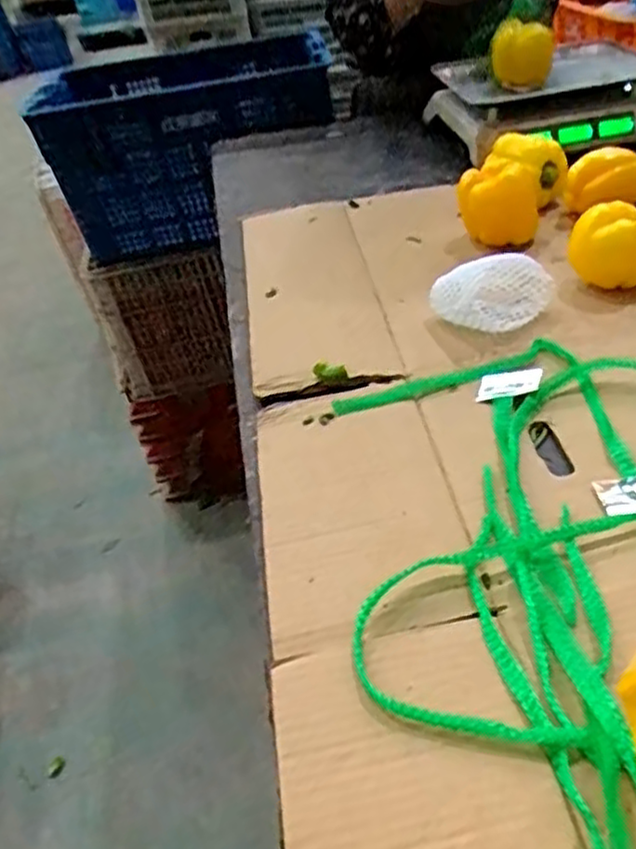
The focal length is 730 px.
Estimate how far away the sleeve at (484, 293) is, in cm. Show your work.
Endpoints: (437, 315), (551, 275)
True size ≈ 12.6 cm
Apparent size = √((551 − 437)² + (315 − 275)²) = 121 px
Distance from the camera = focal length × true size / apparent size = 730 × 12.6 / 121 = 76.0 cm
